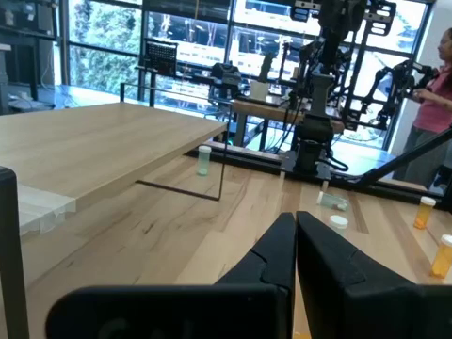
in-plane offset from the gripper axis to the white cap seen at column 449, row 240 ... Right 25.8 cm, down 19.0 cm.
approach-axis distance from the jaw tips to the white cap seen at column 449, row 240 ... 28.7 cm.
